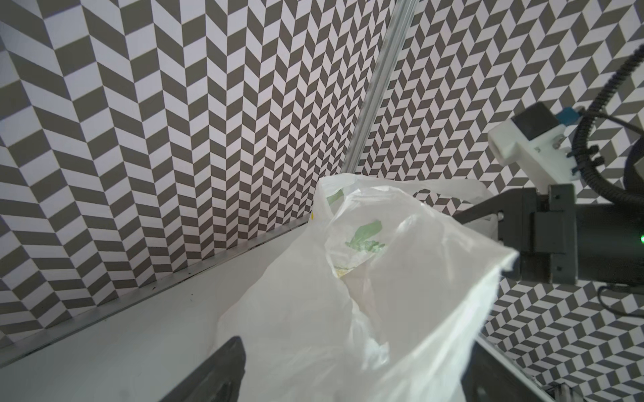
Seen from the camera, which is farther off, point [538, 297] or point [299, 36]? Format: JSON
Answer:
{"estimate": "point [538, 297]"}
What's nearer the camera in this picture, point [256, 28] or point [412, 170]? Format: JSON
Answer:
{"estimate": "point [256, 28]"}
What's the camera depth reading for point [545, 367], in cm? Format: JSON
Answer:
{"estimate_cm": 52.8}
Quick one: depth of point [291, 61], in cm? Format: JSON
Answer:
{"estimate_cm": 34.1}
